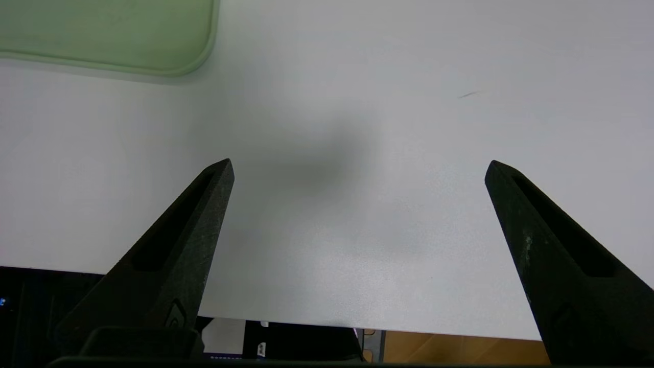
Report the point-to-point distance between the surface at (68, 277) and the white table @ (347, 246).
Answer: 21.7 centimetres.
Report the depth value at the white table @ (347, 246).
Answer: 24.7 centimetres.
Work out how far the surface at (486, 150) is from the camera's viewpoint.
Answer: 25.7 centimetres.
